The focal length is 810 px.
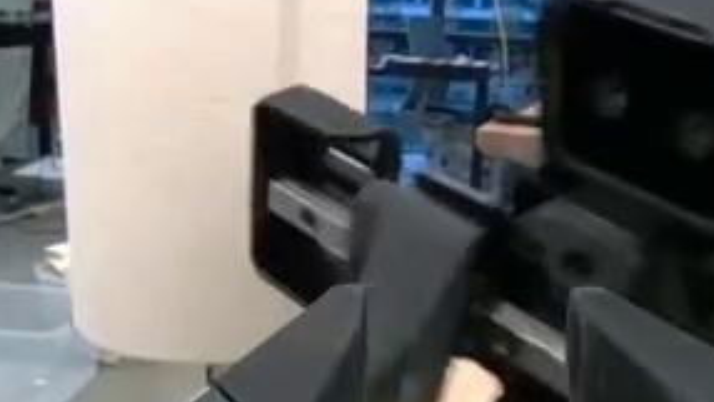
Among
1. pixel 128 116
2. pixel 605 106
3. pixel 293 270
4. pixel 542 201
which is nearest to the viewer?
pixel 605 106

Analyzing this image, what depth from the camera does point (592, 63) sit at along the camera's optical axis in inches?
6.18

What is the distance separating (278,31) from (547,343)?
22.4 cm

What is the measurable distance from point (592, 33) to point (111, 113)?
0.853ft

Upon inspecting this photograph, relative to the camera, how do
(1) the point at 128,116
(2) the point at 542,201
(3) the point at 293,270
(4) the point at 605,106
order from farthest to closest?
(1) the point at 128,116 → (3) the point at 293,270 → (2) the point at 542,201 → (4) the point at 605,106

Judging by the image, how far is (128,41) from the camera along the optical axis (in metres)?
0.351

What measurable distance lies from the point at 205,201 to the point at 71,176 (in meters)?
0.071

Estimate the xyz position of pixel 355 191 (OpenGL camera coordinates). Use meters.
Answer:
(0.000, 0.003, -0.202)

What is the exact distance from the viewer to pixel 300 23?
14.08 inches

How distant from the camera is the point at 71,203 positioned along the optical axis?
39.2 centimetres

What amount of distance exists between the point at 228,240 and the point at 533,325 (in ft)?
0.721

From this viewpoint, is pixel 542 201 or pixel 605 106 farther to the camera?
pixel 542 201

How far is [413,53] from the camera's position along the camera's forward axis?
14.816 feet

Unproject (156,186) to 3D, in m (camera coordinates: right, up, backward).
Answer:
(-0.089, 0.007, -0.366)

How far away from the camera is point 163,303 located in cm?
37.6

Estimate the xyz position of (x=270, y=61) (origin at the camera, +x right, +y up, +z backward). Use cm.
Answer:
(-3.7, 6.1, -35.6)

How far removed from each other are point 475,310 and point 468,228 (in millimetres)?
21

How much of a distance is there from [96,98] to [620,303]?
312 mm

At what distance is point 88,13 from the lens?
355 mm

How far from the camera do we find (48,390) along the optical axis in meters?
2.364

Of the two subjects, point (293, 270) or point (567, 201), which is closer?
point (567, 201)

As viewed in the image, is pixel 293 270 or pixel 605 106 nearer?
pixel 605 106

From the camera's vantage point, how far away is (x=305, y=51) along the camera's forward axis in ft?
1.192
